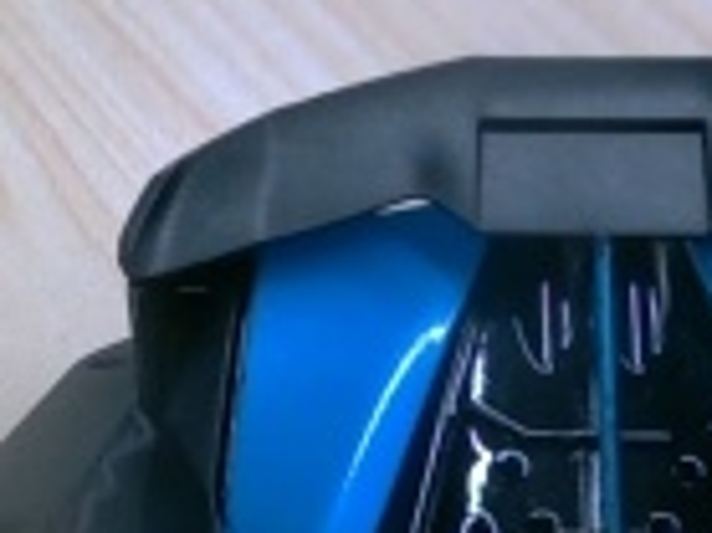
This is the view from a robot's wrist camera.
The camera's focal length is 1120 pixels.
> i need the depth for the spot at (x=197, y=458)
79 millimetres
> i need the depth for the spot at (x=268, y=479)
76 millimetres
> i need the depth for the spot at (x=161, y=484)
82 millimetres
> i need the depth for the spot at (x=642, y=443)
72 millimetres
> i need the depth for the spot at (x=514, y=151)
78 millimetres
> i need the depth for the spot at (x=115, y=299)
156 millimetres
